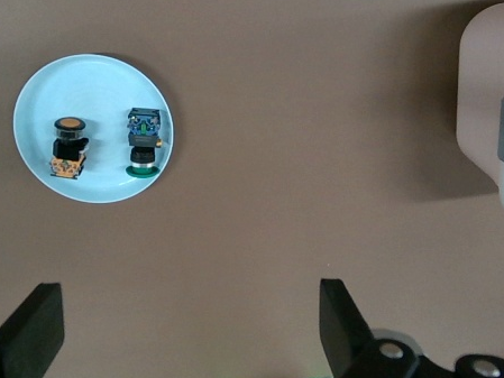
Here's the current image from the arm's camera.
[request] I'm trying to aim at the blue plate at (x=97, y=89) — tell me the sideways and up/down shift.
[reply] left by 14 cm and up by 7 cm
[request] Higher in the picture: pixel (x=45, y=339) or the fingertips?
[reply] the fingertips
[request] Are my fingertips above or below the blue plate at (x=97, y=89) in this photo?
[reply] below
